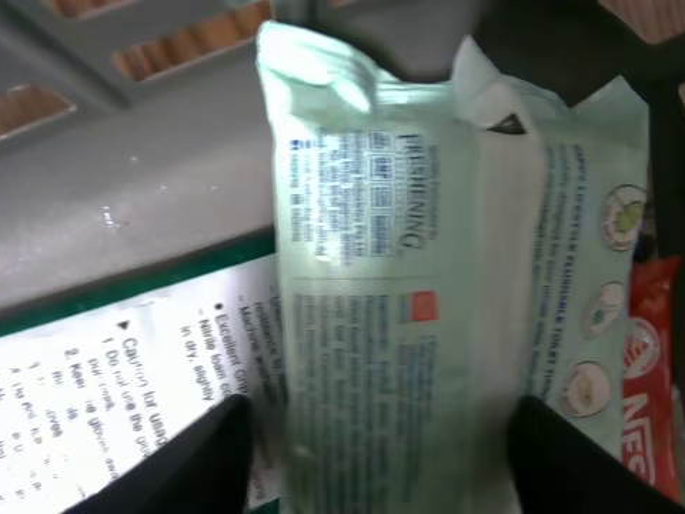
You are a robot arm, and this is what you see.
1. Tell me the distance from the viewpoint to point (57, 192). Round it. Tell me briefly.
The distance between the lens and point (57, 192) is 0.09 m.
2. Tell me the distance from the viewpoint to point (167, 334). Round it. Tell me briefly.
The distance between the lens and point (167, 334) is 0.10 m.
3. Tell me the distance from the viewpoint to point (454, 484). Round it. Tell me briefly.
The distance between the lens and point (454, 484) is 0.09 m.
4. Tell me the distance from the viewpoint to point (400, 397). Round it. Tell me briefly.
The distance between the lens and point (400, 397) is 0.09 m.
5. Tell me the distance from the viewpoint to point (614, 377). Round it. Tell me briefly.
The distance between the lens and point (614, 377) is 0.10 m.
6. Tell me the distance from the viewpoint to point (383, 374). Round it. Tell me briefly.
The distance between the lens and point (383, 374) is 0.09 m.
